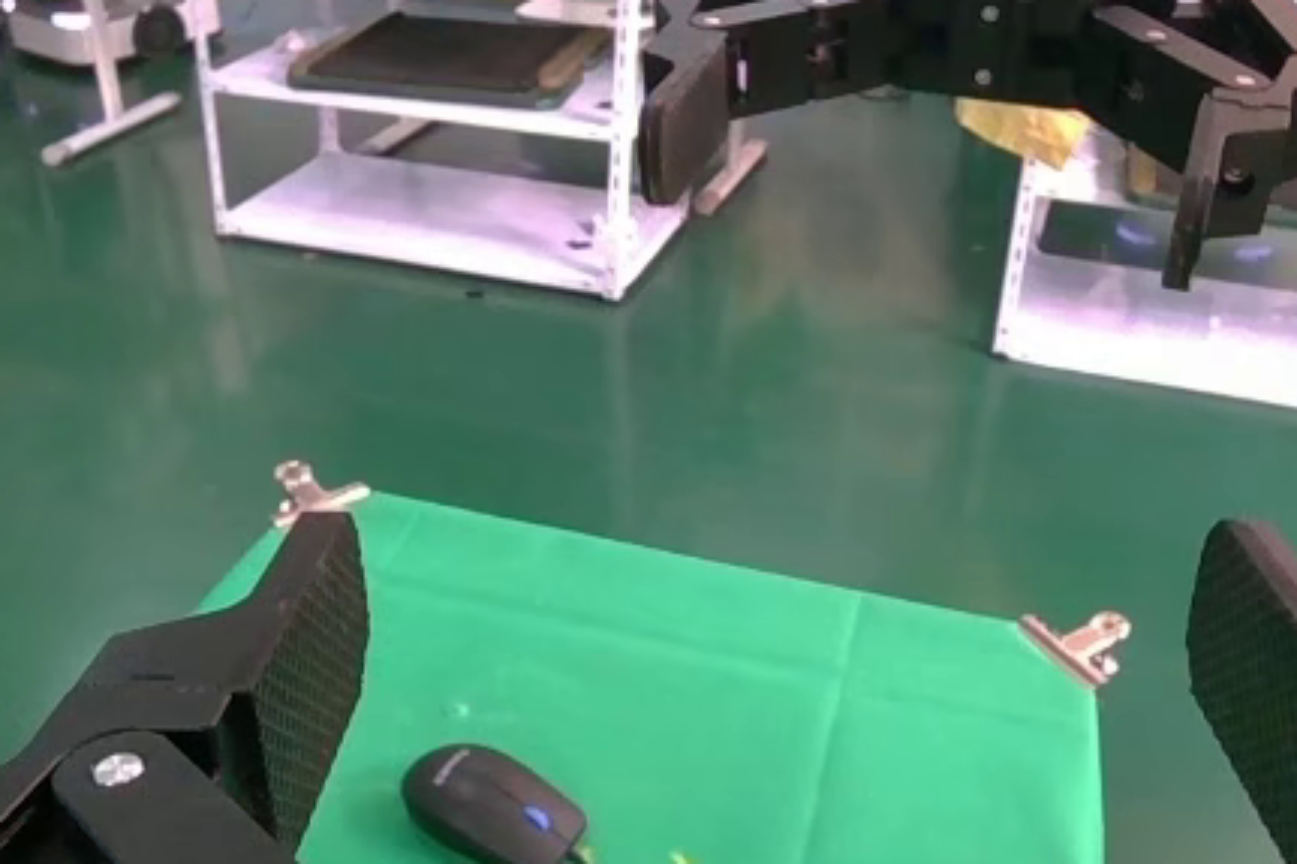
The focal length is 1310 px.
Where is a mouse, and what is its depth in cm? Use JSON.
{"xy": [476, 799], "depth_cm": 68.5}
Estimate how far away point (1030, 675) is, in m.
0.826
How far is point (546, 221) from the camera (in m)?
2.983
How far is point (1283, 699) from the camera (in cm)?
13.6
